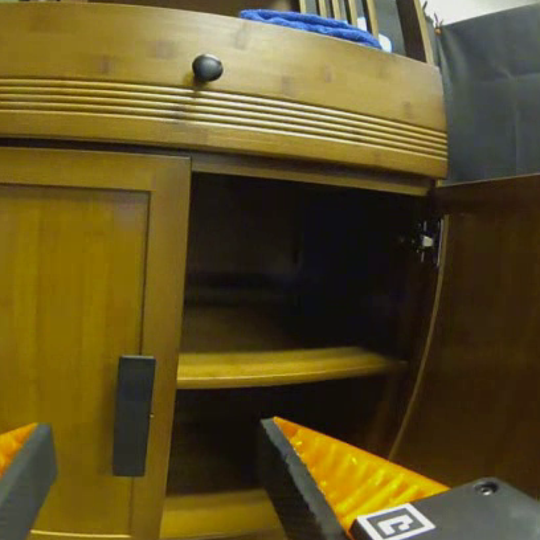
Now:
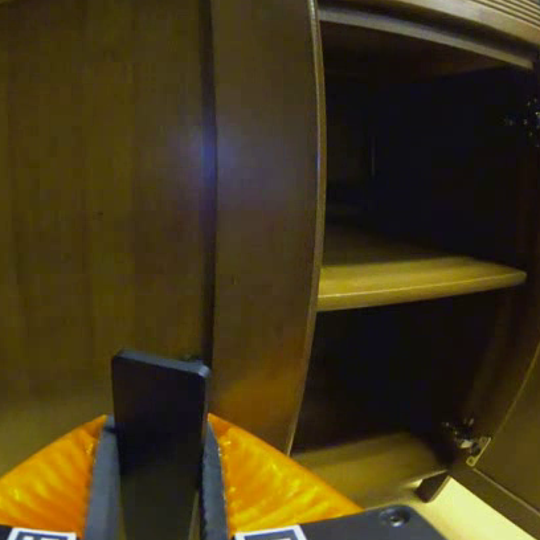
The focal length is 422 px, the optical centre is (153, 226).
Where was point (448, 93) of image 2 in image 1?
[360, 205]
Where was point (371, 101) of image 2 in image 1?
[302, 201]
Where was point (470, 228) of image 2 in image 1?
[365, 321]
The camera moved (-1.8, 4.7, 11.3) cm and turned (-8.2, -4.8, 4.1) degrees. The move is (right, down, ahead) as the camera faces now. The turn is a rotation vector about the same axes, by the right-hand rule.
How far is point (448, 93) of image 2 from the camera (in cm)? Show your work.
Match in image 1: (360, 205)
Lens distortion: too large to triangulate
Depth ≈ 37.6 cm
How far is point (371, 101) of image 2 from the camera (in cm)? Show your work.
Match in image 1: (302, 201)
Lens distortion: too large to triangulate
Depth ≈ 56.5 cm
